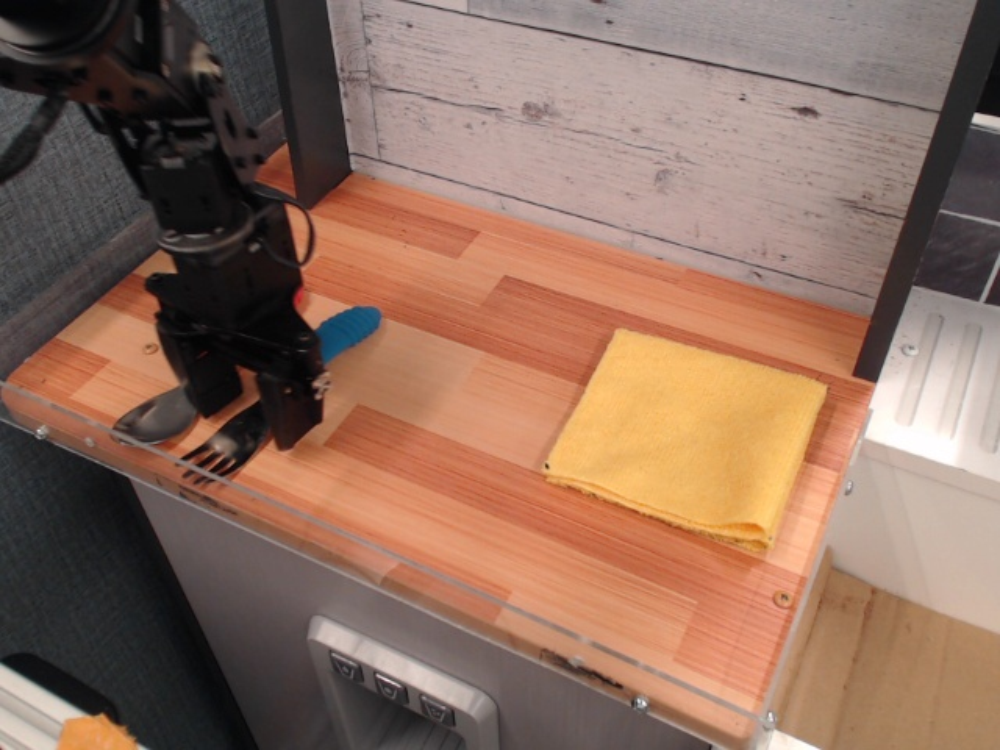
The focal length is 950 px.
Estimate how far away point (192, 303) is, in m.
0.414
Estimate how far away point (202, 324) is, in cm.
41.5
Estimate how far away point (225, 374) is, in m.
0.475
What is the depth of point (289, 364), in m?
0.411
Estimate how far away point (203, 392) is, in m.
0.466
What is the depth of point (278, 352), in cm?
41.5
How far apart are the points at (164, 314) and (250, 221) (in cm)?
8.2
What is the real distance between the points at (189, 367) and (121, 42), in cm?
20.4
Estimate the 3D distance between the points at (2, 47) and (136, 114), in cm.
7.0
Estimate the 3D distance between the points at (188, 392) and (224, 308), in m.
0.079
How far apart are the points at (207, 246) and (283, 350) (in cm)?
5.9
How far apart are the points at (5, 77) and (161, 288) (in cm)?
14.8
